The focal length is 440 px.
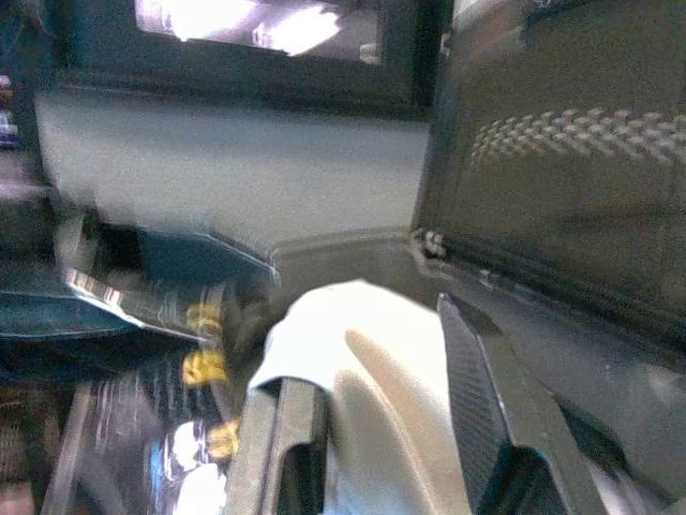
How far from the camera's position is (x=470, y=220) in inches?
19.71

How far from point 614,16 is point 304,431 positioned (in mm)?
437

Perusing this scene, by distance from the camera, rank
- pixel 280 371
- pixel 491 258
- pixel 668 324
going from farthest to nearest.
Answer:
pixel 491 258 → pixel 668 324 → pixel 280 371

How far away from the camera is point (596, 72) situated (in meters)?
0.377

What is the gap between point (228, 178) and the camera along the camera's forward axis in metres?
0.623

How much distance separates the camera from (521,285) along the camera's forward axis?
17.40 inches

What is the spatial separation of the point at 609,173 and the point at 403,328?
0.355 m

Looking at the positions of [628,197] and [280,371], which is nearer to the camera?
[280,371]

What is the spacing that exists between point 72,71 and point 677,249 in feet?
2.165

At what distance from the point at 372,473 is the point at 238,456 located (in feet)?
0.098

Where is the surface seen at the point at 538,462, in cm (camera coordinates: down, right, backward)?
(3.1, 2.9, -6.3)

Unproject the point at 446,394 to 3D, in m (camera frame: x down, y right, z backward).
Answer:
(0.030, 0.022, -0.092)

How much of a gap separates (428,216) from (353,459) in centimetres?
49.4

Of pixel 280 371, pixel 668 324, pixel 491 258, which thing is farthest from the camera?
pixel 491 258

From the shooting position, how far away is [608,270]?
1.226ft

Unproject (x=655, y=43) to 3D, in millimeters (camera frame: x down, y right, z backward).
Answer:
(-162, 242, -337)

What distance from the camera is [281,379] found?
77mm

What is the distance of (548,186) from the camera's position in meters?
0.423

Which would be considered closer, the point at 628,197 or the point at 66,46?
the point at 628,197

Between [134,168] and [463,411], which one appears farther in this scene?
[134,168]

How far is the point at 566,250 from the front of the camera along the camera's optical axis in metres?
0.407

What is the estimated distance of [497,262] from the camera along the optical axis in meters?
0.467

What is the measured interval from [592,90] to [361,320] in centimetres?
38.4
